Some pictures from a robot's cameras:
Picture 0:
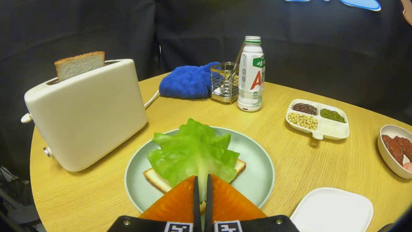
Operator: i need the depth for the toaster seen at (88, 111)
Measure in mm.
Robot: approx. 224 mm
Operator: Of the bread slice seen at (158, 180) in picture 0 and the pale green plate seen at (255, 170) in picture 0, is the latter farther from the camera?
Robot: yes
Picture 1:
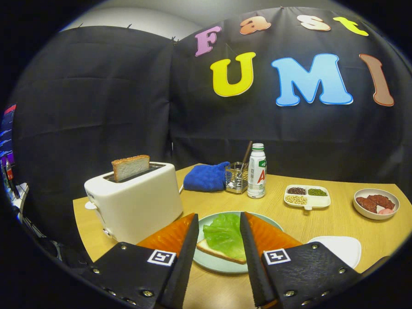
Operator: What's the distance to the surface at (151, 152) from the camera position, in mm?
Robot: approx. 1153 mm
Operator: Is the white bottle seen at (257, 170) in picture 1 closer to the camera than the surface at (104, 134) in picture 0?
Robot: no
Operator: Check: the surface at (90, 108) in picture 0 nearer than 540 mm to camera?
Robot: yes
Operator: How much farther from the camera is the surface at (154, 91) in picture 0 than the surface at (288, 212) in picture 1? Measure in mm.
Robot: 216 mm
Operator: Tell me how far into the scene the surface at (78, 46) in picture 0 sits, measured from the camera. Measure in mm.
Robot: approx. 691 mm
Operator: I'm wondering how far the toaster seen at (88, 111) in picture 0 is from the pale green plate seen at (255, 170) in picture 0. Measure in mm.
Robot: approx. 281 mm
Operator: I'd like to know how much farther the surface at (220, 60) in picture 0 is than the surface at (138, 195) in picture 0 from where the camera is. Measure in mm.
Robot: approx. 578 mm
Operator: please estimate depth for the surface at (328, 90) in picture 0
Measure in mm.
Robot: approx. 470 mm
